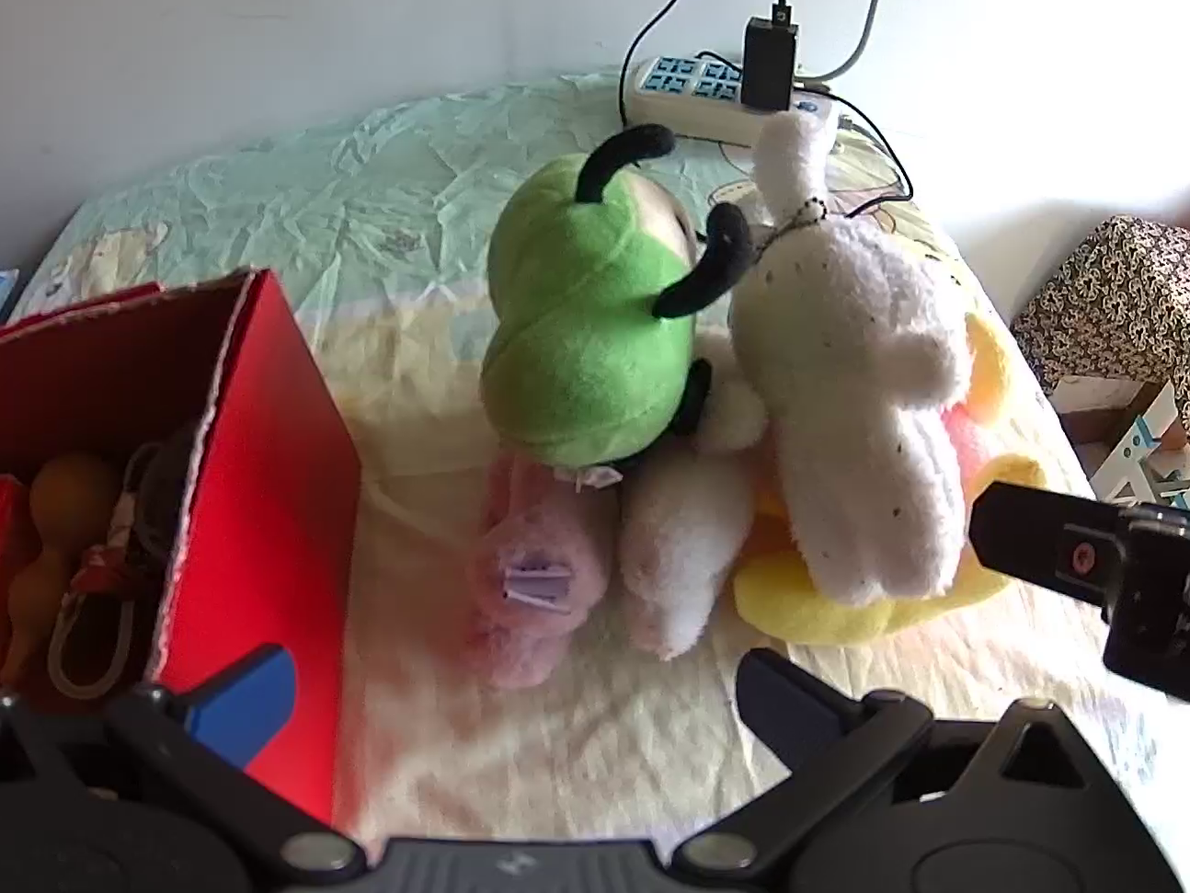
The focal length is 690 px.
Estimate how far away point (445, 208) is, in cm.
45.6
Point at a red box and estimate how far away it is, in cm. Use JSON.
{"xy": [109, 373], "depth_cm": 26.8}
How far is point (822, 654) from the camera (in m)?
0.257
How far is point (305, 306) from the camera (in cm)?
41.5
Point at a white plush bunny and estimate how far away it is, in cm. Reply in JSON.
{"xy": [850, 340], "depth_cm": 17.9}
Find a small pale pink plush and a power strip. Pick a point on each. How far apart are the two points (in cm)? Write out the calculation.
Small pale pink plush: at (543, 556), depth ≈ 20.5 cm
Power strip: at (692, 96), depth ≈ 45.3 cm
Offset in the image plane ≈ 34.2 cm
Depth offset = 45.3 - 20.5 = 24.8 cm
Total distance = √(offset in the image plane² + depth offset²) = √(34.2² + 24.8²) = 42.2 cm
